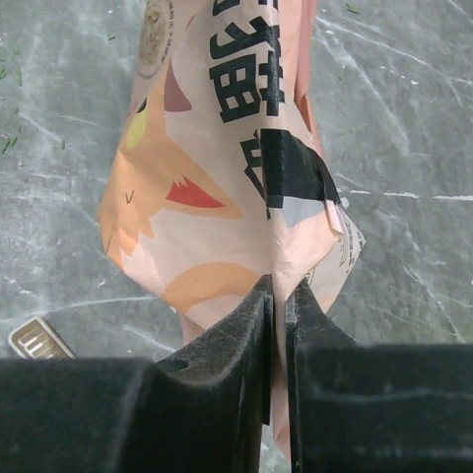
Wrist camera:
(1) Please check if the fingers are aligned to the bag at pixel x=221, y=214 within 4 centimetres.
Solution: Yep
(2) How far forward is the bag at pixel x=221, y=214, measured from the fingertips along where the gripper points?
Solution: 2.2 centimetres along the approach axis.
